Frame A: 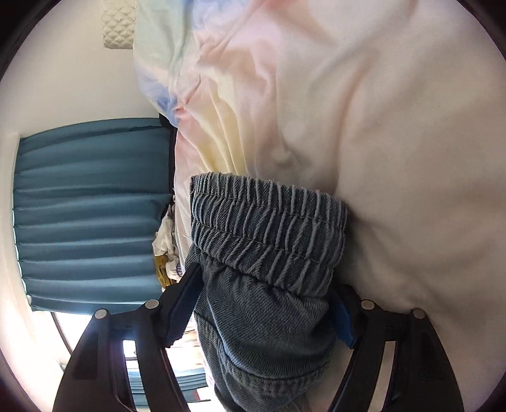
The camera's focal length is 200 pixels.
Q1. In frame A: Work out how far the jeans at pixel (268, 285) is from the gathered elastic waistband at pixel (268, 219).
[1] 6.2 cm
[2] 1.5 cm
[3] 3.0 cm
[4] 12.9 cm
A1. 3

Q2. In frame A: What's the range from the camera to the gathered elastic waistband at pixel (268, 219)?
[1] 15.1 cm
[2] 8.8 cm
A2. 2

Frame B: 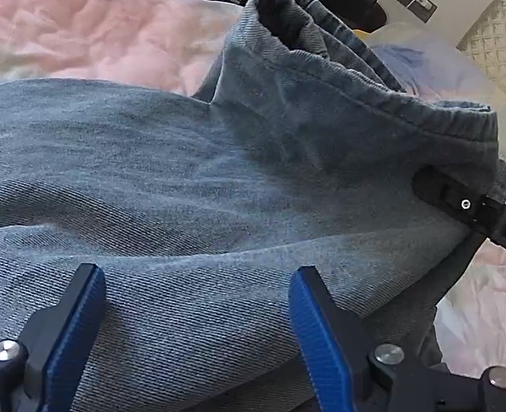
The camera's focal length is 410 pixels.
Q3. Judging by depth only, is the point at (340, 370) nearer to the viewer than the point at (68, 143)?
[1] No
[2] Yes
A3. 2

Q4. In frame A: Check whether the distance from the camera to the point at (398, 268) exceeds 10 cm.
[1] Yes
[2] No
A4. 2

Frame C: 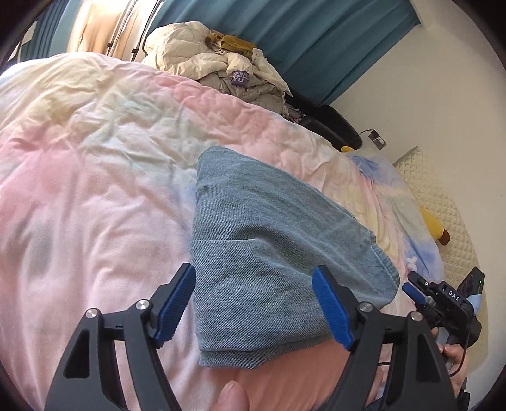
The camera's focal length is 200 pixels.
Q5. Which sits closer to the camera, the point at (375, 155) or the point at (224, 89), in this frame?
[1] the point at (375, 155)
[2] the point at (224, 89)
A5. 2

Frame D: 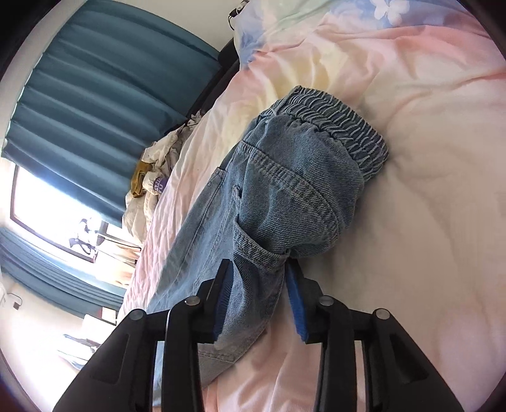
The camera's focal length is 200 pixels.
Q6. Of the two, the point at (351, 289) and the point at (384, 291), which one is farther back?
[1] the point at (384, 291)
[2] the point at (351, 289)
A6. 2

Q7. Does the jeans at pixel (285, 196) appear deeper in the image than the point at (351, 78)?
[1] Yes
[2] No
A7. 2

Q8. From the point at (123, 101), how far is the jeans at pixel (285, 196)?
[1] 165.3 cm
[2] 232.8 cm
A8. 1

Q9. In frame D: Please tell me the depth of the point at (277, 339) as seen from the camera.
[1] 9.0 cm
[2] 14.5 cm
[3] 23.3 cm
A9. 2

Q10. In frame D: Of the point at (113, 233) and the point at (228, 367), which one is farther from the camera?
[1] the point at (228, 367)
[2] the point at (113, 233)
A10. 2

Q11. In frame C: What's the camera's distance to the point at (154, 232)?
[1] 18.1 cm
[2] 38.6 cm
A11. 1

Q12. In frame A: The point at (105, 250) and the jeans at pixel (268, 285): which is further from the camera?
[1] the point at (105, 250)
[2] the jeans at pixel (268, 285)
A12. 1

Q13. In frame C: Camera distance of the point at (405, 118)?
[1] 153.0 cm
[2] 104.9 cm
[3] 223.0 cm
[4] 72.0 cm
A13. 2

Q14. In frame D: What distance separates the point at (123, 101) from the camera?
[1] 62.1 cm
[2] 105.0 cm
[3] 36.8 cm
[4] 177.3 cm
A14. 2

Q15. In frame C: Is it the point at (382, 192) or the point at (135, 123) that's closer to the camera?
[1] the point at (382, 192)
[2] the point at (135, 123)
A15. 2

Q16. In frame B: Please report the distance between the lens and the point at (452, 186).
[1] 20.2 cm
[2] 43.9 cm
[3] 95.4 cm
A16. 1

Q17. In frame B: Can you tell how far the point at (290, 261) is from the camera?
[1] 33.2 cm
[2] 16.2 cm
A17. 2

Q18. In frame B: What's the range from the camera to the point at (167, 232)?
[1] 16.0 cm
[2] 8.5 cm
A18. 1

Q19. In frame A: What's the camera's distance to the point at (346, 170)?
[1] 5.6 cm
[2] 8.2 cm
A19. 2

